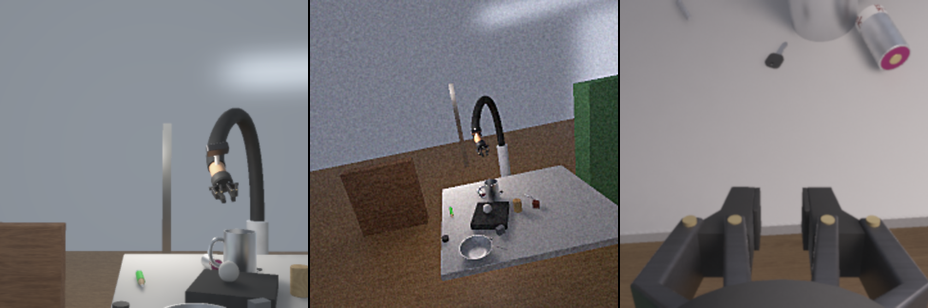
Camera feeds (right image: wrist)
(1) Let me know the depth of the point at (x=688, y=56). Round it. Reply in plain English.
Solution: The point at (x=688, y=56) lies at roughly 42 cm from the camera.
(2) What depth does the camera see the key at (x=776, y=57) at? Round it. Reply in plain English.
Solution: The key at (x=776, y=57) lies at roughly 39 cm from the camera.
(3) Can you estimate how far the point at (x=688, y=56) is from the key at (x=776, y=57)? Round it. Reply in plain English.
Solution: Straight-line distance, the key at (x=776, y=57) to the point at (x=688, y=56): 11 cm.
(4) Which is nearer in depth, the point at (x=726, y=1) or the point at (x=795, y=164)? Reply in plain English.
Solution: Of the point at (x=726, y=1) and the point at (x=795, y=164), the shallower in depth is the point at (x=795, y=164).
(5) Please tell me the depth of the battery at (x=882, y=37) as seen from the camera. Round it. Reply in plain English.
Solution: The z-distance from the camera to the battery at (x=882, y=37) is 34 cm.
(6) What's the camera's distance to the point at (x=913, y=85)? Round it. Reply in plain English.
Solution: Relative to the camera, the point at (x=913, y=85) sits at a depth of 34 cm.
